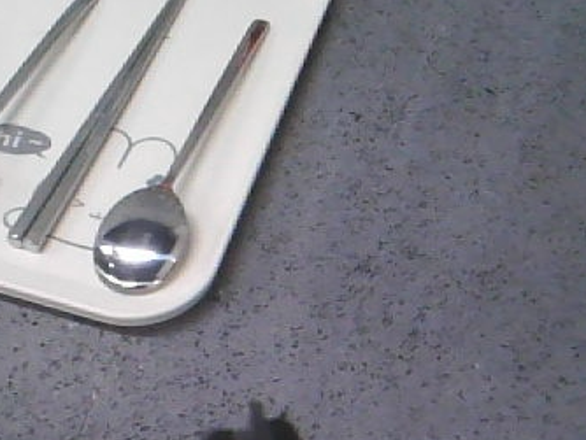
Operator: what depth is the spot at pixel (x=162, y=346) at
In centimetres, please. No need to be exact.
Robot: 33 cm
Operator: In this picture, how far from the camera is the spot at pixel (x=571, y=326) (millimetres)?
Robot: 351 mm
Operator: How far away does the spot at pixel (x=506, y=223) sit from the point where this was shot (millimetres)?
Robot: 384 mm
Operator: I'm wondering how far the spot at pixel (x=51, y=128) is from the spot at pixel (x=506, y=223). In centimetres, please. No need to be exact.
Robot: 21 cm
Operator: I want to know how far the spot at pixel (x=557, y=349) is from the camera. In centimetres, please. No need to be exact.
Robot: 34 cm
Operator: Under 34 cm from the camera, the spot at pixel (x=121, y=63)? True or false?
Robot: false
